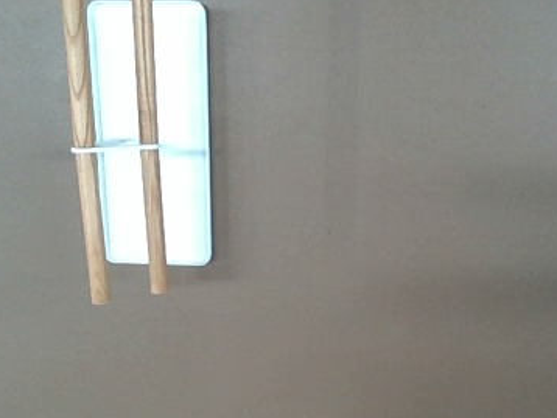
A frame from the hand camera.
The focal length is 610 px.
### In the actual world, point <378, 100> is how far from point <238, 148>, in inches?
5.3 in.

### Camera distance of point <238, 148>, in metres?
0.572 m.

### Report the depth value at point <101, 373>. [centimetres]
62.4 cm.

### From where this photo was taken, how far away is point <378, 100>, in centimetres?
55.2 cm.

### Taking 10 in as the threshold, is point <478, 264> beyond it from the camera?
Yes.

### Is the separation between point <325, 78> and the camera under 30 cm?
No.

